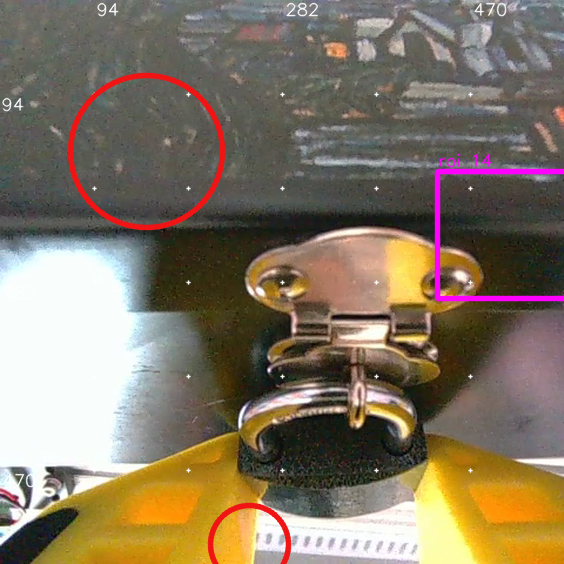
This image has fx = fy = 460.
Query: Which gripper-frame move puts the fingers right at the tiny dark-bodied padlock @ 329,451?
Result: left 1 mm, up 18 mm, back 15 mm
